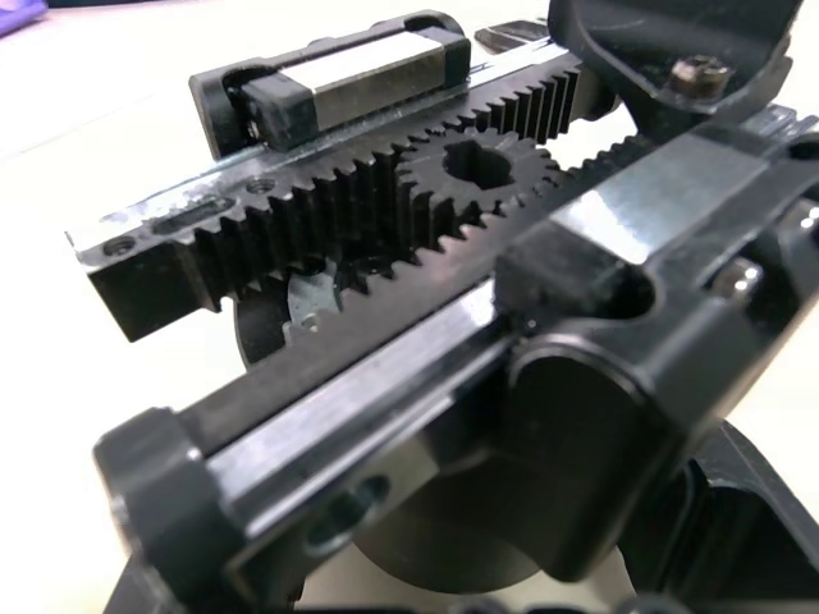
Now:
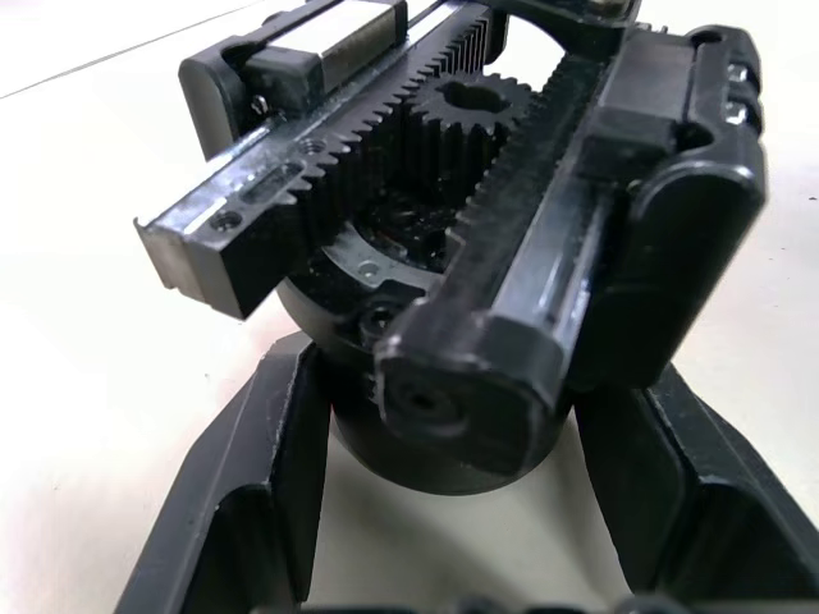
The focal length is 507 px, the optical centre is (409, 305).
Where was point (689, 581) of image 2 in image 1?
on the gripper
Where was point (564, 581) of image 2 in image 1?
out of view
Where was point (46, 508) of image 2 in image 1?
out of view
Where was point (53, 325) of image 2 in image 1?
out of view
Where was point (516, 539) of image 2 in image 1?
out of view
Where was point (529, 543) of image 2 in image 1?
out of view
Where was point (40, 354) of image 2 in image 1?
out of view
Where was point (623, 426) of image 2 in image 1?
on the gripper
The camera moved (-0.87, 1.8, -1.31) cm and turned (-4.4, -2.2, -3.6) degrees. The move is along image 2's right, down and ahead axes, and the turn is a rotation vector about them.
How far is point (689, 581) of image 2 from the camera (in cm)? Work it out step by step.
In image 1: it moves with the camera, so can't triangulate
Depth by eye ≈ 6.1 cm
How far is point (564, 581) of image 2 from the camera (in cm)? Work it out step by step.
In image 1: out of view, so can't triangulate
Depth by eye ≈ 8.0 cm
